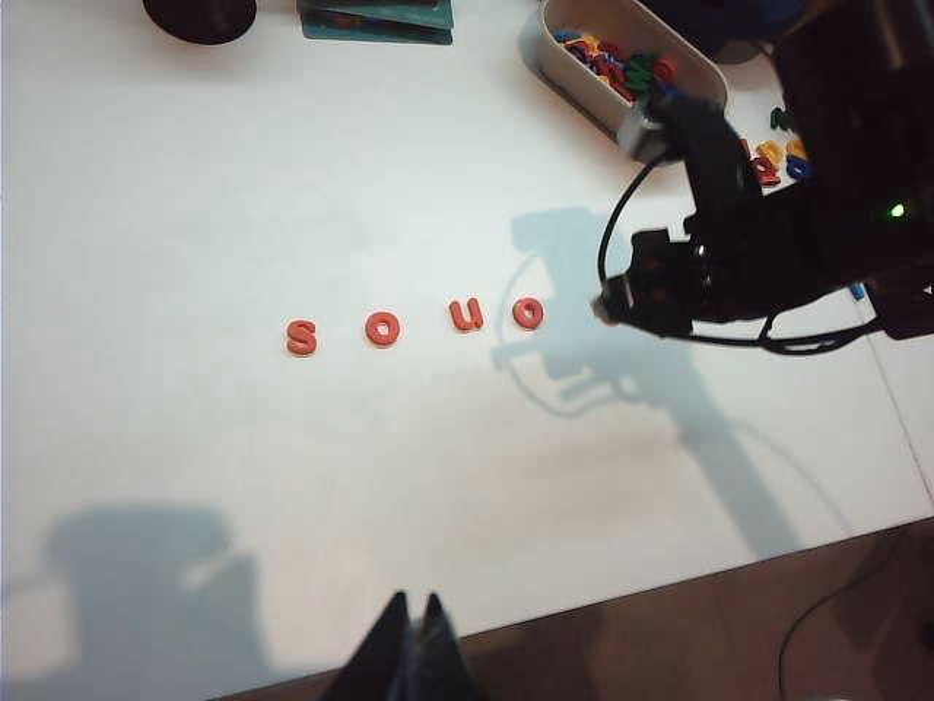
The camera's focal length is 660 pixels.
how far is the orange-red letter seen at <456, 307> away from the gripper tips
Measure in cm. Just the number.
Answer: 41.3
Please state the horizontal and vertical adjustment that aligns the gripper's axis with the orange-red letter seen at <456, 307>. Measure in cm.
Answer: 1.2 left / 13.4 down
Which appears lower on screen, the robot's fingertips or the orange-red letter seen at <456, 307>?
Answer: the robot's fingertips
